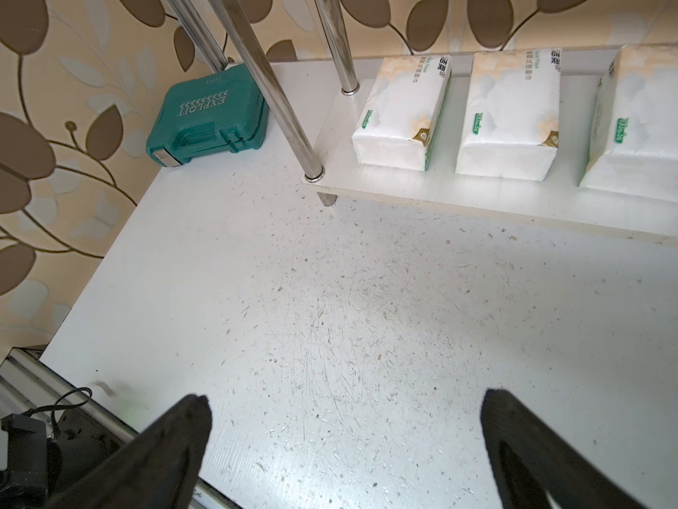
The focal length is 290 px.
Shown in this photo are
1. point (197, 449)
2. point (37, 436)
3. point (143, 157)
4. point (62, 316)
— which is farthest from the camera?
point (143, 157)

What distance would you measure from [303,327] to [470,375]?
21.0 centimetres

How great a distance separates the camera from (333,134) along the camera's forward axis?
16.84 inches

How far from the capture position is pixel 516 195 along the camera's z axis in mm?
313

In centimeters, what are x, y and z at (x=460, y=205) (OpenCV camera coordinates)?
(14.0, -5.2, 32.8)

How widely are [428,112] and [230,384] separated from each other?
1.334ft

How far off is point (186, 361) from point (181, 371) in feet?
0.045

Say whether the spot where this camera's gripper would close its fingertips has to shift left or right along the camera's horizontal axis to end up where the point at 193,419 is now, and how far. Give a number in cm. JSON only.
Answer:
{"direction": "left", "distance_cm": 4.6}

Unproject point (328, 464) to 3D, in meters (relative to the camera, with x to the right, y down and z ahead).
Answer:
(-0.012, 0.217, 0.321)

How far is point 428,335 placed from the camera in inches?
13.59

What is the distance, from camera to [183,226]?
20.92 inches

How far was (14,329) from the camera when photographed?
523 millimetres

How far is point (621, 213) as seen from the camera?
0.903 ft

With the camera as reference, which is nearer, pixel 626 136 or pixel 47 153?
pixel 626 136

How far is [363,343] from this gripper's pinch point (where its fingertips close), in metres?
0.273

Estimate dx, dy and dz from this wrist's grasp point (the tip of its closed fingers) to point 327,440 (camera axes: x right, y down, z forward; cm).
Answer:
(-1.3, 14.9, 23.4)

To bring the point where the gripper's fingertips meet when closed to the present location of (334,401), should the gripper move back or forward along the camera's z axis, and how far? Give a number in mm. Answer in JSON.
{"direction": "forward", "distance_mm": 249}

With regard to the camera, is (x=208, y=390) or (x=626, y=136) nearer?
(x=626, y=136)

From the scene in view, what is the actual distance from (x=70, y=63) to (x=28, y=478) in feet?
2.050

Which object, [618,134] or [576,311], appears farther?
[576,311]

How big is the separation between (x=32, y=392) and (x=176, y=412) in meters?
0.617

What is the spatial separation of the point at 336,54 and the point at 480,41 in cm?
28.1

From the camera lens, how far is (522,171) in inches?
12.05

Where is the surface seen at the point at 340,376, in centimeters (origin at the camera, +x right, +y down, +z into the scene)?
(0.2, 14.0, 35.4)

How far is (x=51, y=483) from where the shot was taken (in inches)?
12.10

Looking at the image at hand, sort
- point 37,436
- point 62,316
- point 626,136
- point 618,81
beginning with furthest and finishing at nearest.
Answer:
point 62,316 → point 37,436 → point 618,81 → point 626,136

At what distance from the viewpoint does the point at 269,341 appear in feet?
1.300
